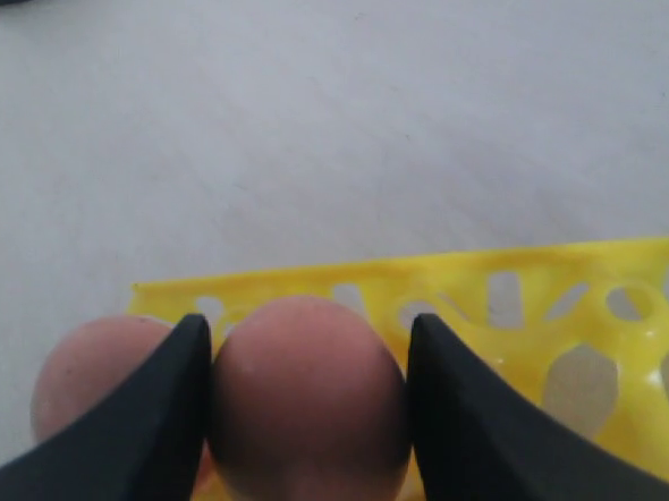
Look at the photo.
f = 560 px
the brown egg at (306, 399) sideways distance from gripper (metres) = 0.001 left
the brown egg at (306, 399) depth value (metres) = 0.096
